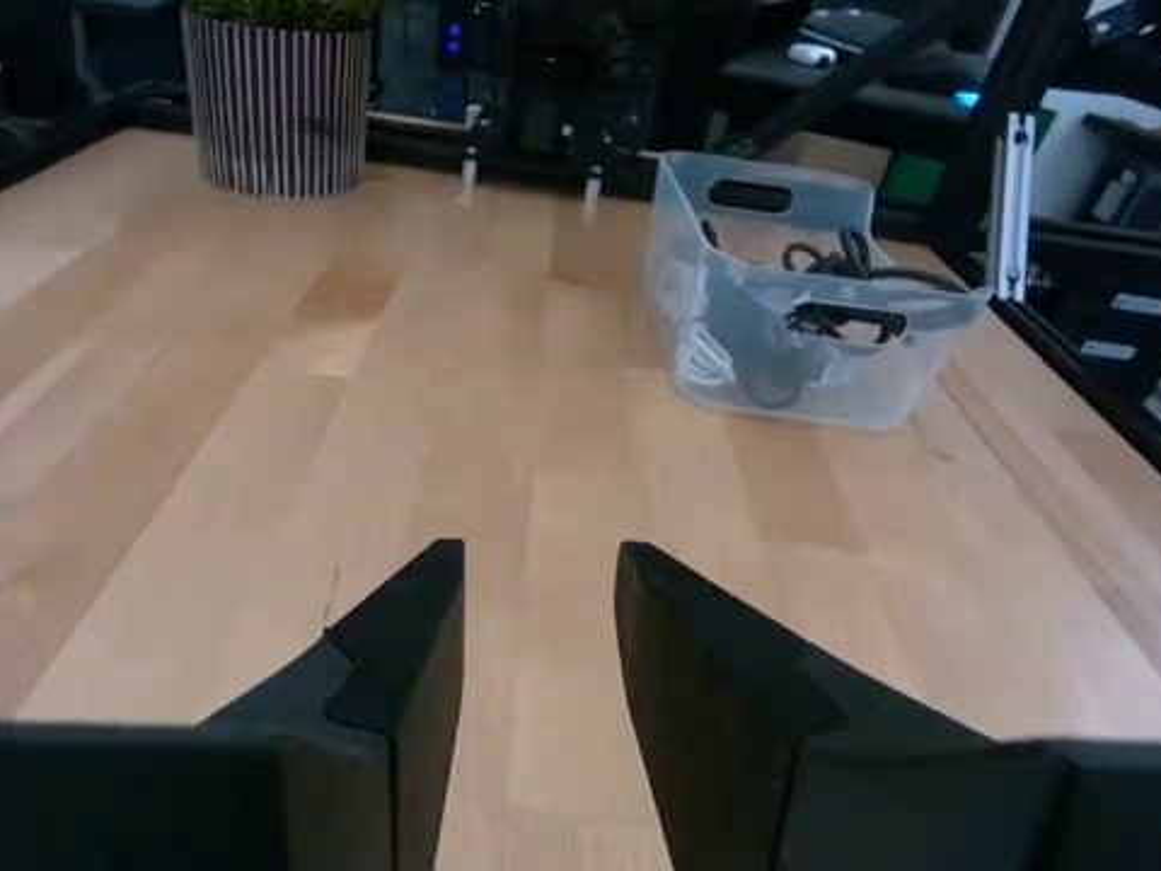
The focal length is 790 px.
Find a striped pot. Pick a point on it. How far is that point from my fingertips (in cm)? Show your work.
Where the fingertips would meet: pixel (541, 581), depth: about 11.0 cm
Striped pot: pixel (276, 81), depth: about 54.6 cm
Ahead = object depth - fingertip depth = 54.6 - 11.0 = 43.6 cm
Right of the fingertips: about -14.4 cm
Down from the fingertips: about -27.4 cm
Straight-line distance = sqrt(ahead^2 + right^2 + down^2) = sqrt(43.6^2 + (-14.4)^2 + (-27.4)^2) = 53.5 cm
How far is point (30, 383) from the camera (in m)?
0.36
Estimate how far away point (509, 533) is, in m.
0.32
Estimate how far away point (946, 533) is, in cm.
35.2
